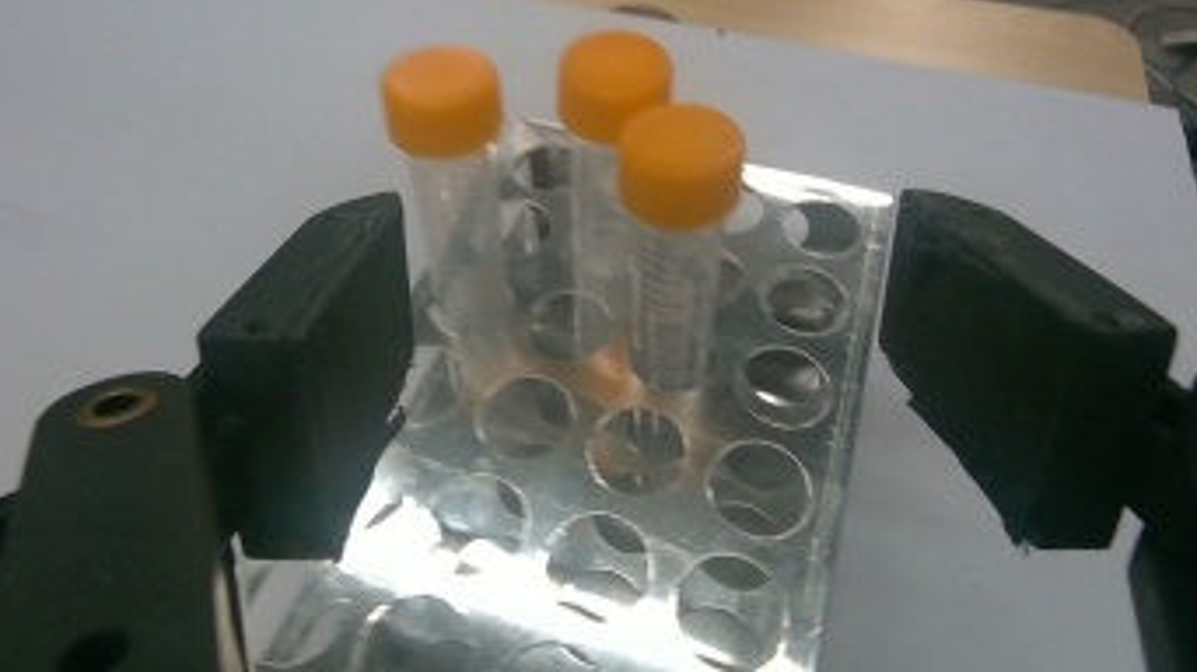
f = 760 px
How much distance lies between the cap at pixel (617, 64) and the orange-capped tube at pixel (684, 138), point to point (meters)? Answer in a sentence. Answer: A string stretched from the cap at pixel (617, 64) to the orange-capped tube at pixel (684, 138) would measure 0.023 m.
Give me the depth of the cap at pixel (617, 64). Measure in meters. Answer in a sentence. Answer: The distance between the lens and the cap at pixel (617, 64) is 0.137 m.
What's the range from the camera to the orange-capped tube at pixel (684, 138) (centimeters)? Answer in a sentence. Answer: The camera is separated from the orange-capped tube at pixel (684, 138) by 12.2 cm.
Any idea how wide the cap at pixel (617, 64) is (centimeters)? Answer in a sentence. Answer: To grasp the cap at pixel (617, 64), the gripper must open about 1.9 cm.
